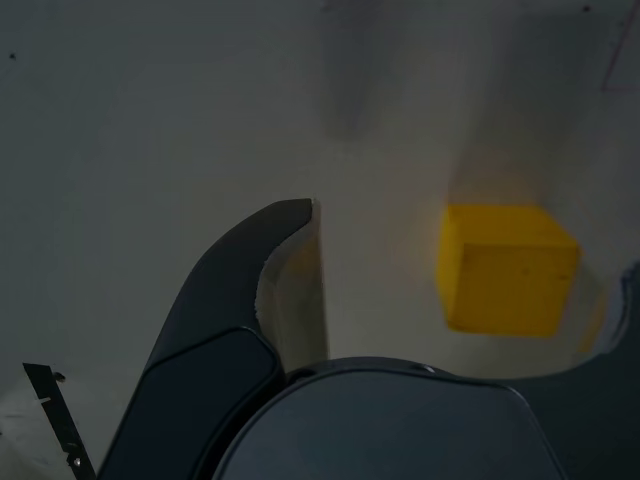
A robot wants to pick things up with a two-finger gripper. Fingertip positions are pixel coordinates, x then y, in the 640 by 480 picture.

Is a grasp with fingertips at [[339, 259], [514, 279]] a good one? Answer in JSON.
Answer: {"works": false, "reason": "finger_hits_object"}

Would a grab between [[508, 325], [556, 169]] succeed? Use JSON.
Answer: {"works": true}

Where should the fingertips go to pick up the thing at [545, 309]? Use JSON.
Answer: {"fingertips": [[399, 219], [572, 291]]}

